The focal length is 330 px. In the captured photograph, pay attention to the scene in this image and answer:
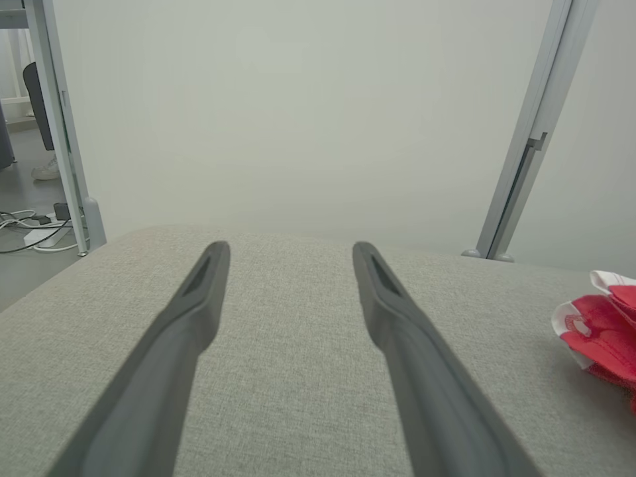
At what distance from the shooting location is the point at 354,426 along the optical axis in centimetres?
21.3

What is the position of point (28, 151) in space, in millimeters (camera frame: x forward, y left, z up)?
(1963, 1895, 571)

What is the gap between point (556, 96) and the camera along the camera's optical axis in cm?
59.3

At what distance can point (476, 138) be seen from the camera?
642 millimetres

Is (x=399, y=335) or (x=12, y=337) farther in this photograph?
(x=12, y=337)

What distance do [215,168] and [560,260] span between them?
80.3 cm

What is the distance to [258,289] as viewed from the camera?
338 millimetres

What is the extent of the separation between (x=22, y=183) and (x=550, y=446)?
2121 mm

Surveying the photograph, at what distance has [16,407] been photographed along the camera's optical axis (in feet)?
0.667

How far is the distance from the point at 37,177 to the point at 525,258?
6.920 feet

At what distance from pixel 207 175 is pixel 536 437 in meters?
0.734

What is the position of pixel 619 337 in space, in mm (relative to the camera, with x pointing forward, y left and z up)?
(226, -207, -68)

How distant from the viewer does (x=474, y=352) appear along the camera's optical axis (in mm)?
276

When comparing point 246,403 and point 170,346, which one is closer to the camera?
point 170,346

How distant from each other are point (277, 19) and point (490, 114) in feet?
1.451

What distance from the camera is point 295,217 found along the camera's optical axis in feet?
2.545

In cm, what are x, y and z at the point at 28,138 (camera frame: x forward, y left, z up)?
(224.8, 217.7, 75.6)

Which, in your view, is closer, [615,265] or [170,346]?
[170,346]

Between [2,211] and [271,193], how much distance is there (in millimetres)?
1286

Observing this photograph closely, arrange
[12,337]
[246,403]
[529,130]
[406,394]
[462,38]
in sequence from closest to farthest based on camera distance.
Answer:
[406,394], [246,403], [12,337], [462,38], [529,130]

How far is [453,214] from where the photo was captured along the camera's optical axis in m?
0.718

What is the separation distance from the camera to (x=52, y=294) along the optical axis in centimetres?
32.0

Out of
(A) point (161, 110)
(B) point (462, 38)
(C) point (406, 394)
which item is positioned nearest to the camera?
(C) point (406, 394)
